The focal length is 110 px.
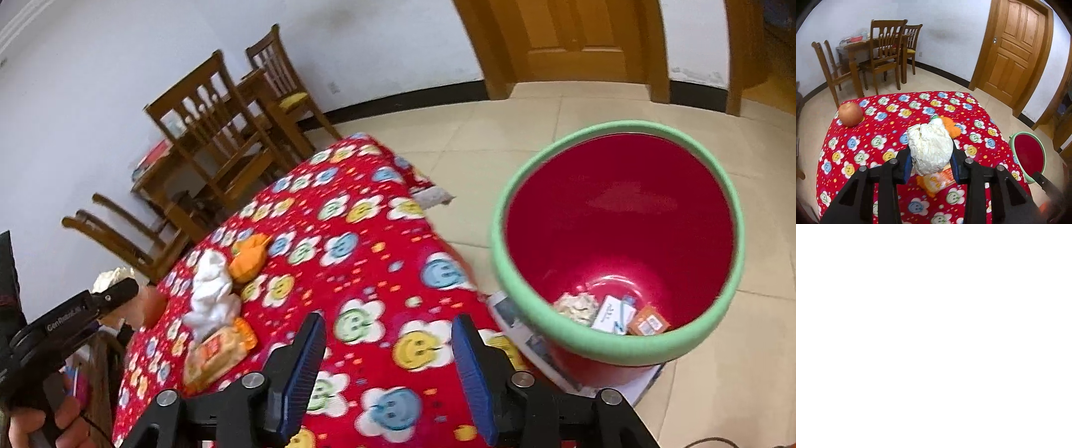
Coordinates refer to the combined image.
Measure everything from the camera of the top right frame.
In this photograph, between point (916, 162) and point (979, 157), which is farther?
point (979, 157)

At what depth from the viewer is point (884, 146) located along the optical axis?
22.0cm

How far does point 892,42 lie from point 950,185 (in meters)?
1.22

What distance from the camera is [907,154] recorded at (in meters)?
0.09

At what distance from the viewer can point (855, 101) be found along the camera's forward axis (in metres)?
0.31

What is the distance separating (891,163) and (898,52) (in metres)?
1.28

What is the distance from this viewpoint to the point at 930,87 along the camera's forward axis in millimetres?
1555

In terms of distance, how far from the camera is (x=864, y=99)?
1.064ft

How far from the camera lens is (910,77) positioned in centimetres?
171.0

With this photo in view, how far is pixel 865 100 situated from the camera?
12.65 inches

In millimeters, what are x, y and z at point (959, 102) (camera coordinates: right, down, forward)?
(98, -42, 381)

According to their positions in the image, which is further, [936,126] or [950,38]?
[950,38]

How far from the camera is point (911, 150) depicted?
0.311ft

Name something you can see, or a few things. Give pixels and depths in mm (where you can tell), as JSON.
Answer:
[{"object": "red smiley tablecloth", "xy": [882, 134], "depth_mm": 241}, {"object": "wooden door", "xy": [1015, 46]}, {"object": "apple", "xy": [850, 113], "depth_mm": 218}, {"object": "orange snack wrapper", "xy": [939, 182], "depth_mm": 160}, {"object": "crumpled white paper ball", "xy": [930, 148], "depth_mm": 94}]

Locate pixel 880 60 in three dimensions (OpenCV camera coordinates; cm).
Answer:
(-54.2, -55.1, 90.7)

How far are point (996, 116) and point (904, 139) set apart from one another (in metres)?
1.38

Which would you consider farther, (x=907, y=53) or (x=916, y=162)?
(x=907, y=53)

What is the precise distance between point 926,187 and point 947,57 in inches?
72.53
